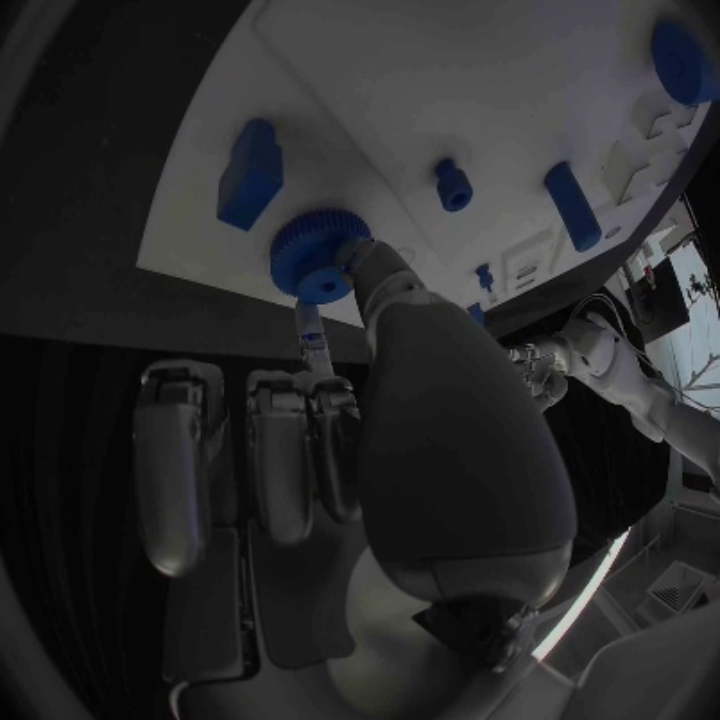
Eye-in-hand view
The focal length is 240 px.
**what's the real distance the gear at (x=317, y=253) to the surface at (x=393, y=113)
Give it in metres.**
0.074 metres

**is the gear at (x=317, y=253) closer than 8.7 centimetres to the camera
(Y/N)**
N

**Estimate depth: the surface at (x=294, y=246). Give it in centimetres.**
11.0 centimetres

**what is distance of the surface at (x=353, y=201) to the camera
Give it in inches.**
4.3 inches

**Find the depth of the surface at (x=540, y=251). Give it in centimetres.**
18.3 centimetres

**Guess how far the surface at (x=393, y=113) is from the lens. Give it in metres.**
0.060 metres

